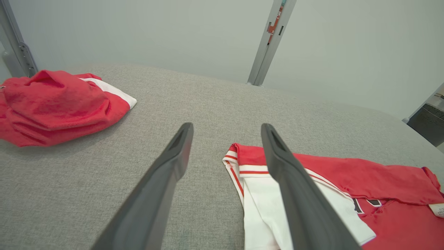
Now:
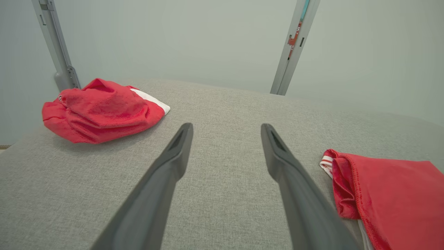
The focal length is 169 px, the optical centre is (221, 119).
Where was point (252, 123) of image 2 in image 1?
[226, 118]
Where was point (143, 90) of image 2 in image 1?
[106, 78]
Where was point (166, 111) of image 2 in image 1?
[132, 105]
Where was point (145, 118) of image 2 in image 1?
[105, 115]
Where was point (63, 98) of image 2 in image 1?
[4, 93]
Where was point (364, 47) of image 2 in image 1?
[339, 40]
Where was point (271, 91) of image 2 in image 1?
[249, 79]
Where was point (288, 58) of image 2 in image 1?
[267, 43]
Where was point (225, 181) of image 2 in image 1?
[194, 184]
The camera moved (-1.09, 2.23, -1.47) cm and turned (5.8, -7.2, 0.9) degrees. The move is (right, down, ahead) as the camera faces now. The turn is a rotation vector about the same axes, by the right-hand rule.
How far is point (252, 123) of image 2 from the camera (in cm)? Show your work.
Match in image 1: (226, 118)
Lens distortion: small
Without the rotation = (226, 118) rotated by (-5.8, 7.2, -0.9) degrees = (248, 135)
Parallax in y = 135 - 123 = 12 px
Pixels from centre = 135 - 119 = 16 px
Depth = (focal length * move down - pixels from centre * move ahead) / parallax = (169 * 2.23 - 16 * (-1.47)) / 12 = (376.87 - (-23.52)) / 12 = 400.39 / 12 = 33.4 cm
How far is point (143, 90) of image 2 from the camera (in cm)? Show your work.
Match in image 1: (106, 78)
Lens distortion: small
Without the rotation = (106, 78) rotated by (-5.8, 7.2, -0.9) degrees = (136, 99)
Parallax in y = 99 - 90 = 9 px, too small to triangulate
Estimated depth ≈ 40.4 cm
